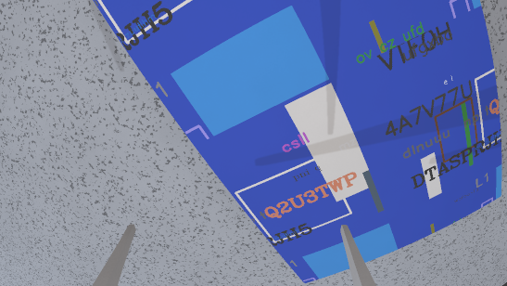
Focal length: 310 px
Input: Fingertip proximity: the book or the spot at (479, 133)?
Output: the book
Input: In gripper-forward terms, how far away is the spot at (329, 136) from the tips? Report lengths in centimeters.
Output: 3.3 centimeters
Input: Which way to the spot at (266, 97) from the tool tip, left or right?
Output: right
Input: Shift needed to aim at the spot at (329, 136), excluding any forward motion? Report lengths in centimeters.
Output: right: 4.8 centimeters and up: 3.4 centimeters
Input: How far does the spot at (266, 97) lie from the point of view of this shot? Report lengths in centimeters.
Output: 14.8 centimeters
